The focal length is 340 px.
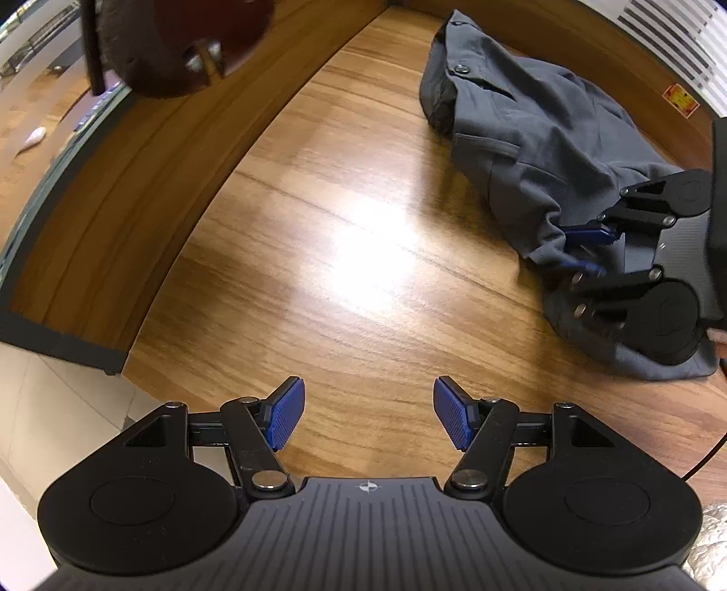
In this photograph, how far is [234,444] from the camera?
74mm

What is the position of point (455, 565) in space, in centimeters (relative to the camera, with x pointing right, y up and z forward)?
(1.3, -4.0, 4.0)

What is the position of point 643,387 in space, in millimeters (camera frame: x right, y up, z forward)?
(258, -77, 238)

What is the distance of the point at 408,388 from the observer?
22.1 cm

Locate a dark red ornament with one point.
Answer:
(181, 41)

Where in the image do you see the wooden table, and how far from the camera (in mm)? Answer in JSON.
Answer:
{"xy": [317, 254], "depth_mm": 240}

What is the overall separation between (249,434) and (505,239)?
0.24 meters

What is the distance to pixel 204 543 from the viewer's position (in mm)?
41

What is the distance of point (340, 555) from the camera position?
0.04 meters

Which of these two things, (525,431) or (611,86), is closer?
(525,431)

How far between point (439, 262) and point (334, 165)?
0.12m

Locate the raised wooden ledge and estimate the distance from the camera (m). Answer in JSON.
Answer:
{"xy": [150, 181], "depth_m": 0.167}

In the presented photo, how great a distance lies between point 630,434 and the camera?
0.23 metres

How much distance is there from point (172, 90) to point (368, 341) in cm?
18.6

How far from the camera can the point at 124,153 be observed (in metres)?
0.13

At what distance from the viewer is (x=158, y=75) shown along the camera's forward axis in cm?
8.6

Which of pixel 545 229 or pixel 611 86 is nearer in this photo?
pixel 545 229

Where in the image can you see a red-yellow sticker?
(680, 97)

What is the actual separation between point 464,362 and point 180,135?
244mm

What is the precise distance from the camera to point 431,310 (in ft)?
0.78

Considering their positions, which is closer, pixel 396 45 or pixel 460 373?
pixel 460 373
